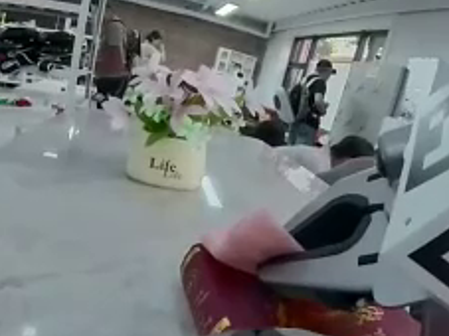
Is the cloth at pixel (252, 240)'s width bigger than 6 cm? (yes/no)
No

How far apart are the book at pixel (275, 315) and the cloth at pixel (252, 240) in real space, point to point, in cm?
5

